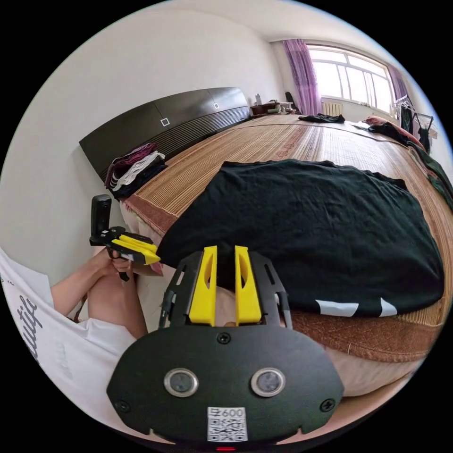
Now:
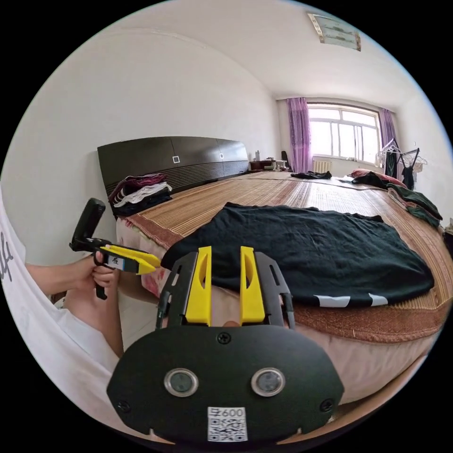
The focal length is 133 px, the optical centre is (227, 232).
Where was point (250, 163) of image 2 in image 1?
[251, 107]
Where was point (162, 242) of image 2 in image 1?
[157, 227]
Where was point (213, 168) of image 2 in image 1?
[209, 120]
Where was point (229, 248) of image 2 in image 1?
[223, 230]
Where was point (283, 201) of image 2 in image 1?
[290, 152]
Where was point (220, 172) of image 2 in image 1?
[218, 123]
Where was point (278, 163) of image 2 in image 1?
[283, 105]
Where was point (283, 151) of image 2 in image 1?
[287, 92]
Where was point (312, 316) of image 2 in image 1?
[308, 324]
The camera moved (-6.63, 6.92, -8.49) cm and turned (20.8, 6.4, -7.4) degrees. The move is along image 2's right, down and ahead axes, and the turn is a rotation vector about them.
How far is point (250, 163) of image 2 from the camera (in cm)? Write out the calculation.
In image 1: (251, 107)
Lens distortion: too large to triangulate
Estimated depth ~ 356.8 cm
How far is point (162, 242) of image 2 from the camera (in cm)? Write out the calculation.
In image 1: (157, 227)
Lens distortion: too large to triangulate
Estimated depth ~ 53.3 cm
